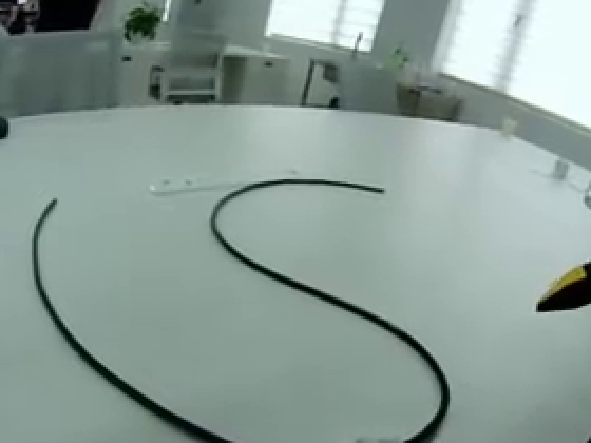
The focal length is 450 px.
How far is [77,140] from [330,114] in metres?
0.865

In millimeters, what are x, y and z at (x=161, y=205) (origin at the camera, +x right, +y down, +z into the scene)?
(-184, -26, 594)

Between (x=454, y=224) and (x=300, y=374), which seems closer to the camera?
(x=300, y=374)

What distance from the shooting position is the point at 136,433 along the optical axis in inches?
10.27

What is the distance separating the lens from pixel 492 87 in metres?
2.823

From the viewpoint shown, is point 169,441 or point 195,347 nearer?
point 169,441

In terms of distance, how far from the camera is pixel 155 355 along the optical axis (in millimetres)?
334

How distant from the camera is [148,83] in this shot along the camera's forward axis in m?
3.517

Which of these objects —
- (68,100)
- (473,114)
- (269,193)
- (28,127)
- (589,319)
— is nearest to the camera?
(589,319)

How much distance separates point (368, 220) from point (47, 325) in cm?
46.2

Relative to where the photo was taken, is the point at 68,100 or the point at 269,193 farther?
the point at 68,100

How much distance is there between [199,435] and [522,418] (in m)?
0.260

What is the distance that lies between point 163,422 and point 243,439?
0.057 meters

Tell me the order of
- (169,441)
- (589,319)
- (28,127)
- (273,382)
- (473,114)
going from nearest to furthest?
(169,441) < (273,382) < (589,319) < (28,127) < (473,114)

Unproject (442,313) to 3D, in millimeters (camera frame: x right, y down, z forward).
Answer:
(156, 97, 450)

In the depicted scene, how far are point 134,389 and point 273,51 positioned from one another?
17.105ft

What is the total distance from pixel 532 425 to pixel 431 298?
0.644ft

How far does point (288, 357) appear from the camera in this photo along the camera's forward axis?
0.356 meters

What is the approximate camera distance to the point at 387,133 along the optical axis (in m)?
1.327

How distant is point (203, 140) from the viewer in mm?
933

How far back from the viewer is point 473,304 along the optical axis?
47.8 cm

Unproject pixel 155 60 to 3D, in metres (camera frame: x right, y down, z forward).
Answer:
(-1.221, -1.364, 3.477)

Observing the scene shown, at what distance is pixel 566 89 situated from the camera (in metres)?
2.368
